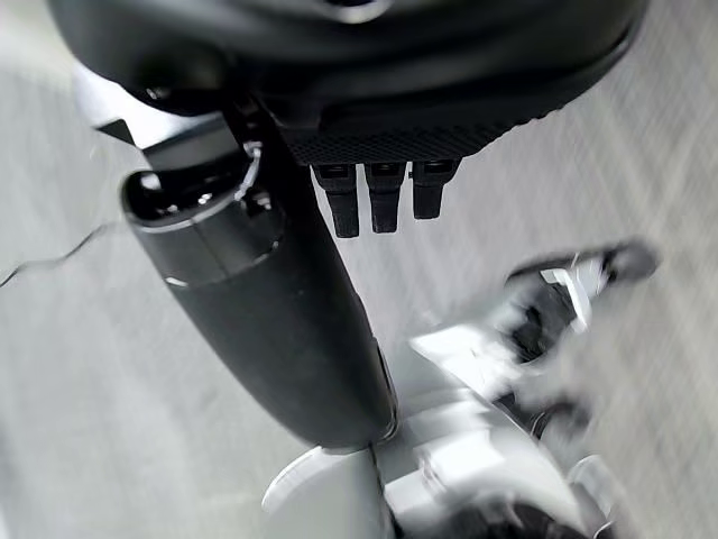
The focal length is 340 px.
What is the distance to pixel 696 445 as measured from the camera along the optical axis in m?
0.493

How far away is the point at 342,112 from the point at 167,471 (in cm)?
109.6

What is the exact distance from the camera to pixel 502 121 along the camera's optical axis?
0.067 metres

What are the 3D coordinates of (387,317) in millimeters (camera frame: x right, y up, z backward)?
(59, -75, -672)

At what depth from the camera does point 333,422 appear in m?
0.099

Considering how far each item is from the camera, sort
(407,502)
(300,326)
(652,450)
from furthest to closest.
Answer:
(652,450)
(407,502)
(300,326)

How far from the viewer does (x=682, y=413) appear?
50.0 cm

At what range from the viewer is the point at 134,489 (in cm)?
93.8

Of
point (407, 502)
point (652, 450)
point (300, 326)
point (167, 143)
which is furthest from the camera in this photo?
point (652, 450)

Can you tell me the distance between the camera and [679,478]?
500mm

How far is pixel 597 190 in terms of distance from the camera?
1.748 ft

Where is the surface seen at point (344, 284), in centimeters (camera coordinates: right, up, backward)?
(-0.3, -0.1, -8.4)

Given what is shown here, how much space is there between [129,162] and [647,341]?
109.4cm

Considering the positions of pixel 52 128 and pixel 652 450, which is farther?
pixel 52 128

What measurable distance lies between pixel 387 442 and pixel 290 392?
0.098 metres

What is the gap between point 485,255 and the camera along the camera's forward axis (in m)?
0.596

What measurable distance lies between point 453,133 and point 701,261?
0.640 meters

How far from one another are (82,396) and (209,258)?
1.307m

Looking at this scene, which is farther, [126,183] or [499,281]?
[499,281]

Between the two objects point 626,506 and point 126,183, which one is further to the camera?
point 626,506

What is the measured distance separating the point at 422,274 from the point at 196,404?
25.39 inches

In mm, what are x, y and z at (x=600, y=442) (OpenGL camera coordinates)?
(390, -262, -541)

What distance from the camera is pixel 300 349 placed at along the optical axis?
0.080 metres
